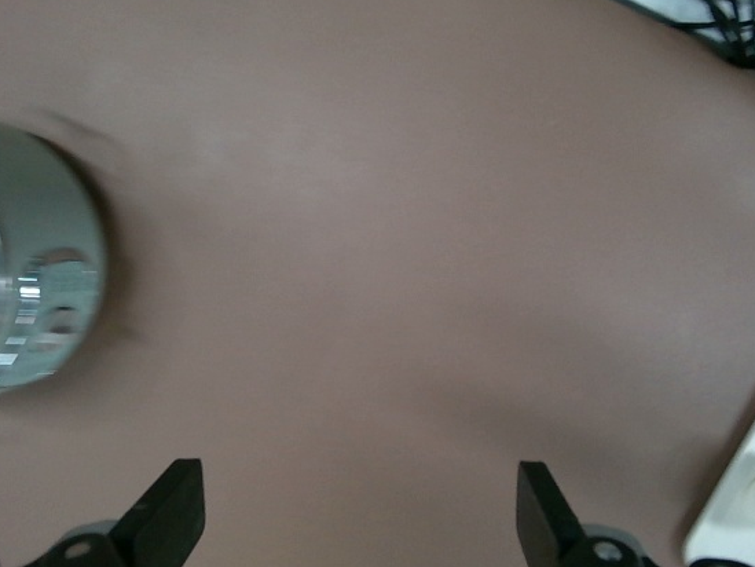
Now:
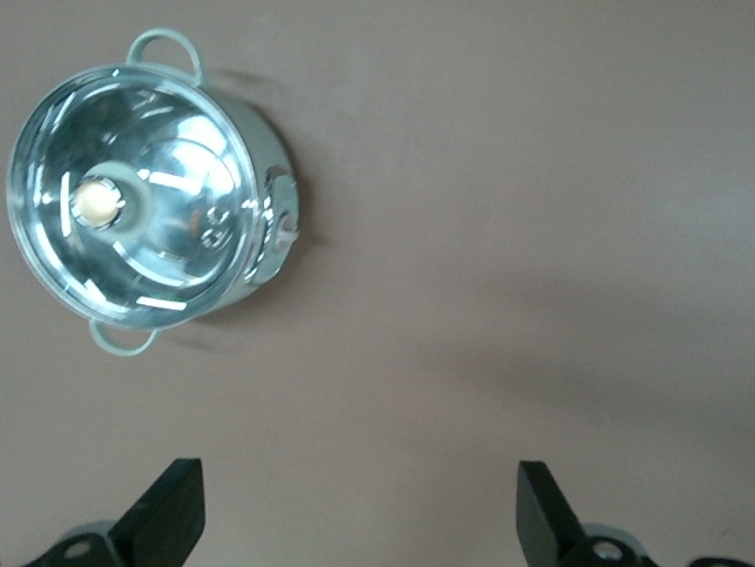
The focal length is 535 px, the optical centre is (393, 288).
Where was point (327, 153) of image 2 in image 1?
[158, 234]
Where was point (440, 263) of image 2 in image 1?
[267, 389]
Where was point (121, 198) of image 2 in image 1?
out of view
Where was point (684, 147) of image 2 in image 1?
[566, 315]
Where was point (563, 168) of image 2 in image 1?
[426, 310]
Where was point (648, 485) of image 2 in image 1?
out of view
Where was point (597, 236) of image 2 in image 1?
[452, 395]
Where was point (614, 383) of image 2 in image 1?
out of view
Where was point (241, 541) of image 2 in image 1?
out of view
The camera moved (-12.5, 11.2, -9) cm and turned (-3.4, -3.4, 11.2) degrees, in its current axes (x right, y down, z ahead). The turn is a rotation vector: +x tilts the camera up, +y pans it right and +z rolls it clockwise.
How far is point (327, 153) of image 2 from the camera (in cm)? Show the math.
In image 1: (158, 234)
Lens distortion: small
With the camera's turn undone = (158, 234) rotated by (3.4, 3.4, -11.2) degrees = (185, 247)
Shift in x = 185 - 327 = -142 px
Pixels from centre = 185 - 393 = -208 px
Depth = (focal length · move right - pixels from centre · move ahead) / shift = (535 · (-12.5) - (-208) · (-9)) / (-142) = (-6687.5 - 1872) / (-142) = -8559.5 / (-142) = 60.3 cm
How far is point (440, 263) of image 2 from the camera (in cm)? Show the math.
In image 1: (267, 389)
Lens distortion: small
With the camera's turn undone = (267, 389) rotated by (3.4, 3.4, -11.2) degrees = (319, 375)
Shift in x = 319 - 440 = -121 px
Pixels from centre = 319 - 393 = -74 px
Depth = (focal length · move right - pixels from centre · move ahead) / shift = (535 · (-12.5) - (-74) · (-9)) / (-121) = (-6687.5 - 666) / (-121) = -7353.5 / (-121) = 60.8 cm
